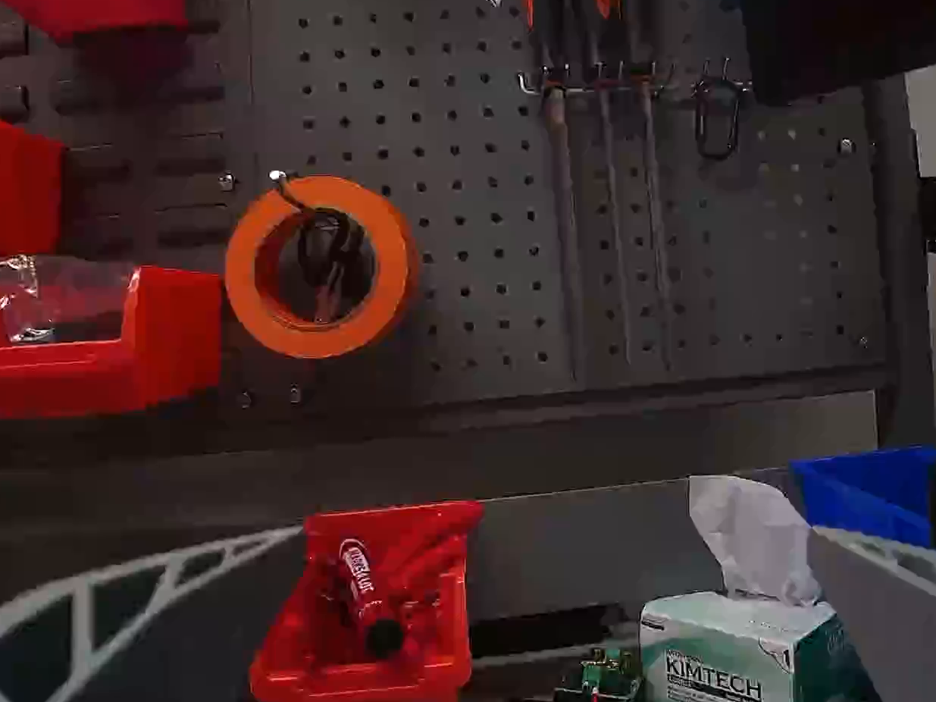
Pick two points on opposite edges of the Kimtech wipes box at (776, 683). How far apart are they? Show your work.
Real size ≈ 14.1 cm
Edges: (641, 670), (857, 691)
Size in pixels = √((857 - 641)² + (691 - 670)²) = 217 px
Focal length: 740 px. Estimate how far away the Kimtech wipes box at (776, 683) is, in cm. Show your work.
Distance from the camera = focal length · real size / size in pixels = 740 · 14.1 / 217 = 48.1 cm
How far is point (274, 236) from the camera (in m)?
0.46
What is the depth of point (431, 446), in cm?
52.4
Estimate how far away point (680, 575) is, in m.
0.51
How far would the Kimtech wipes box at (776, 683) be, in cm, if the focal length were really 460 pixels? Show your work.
Distance from the camera = focal length · real size / size in pixels = 460 · 14.1 / 217 = 29.9 cm
